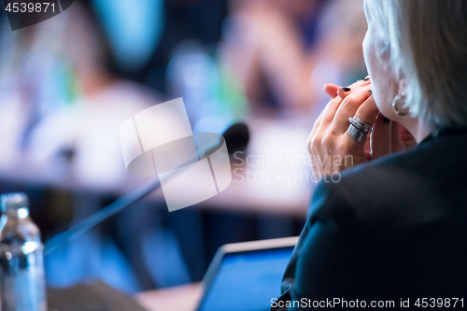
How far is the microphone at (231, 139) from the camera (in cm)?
227.6
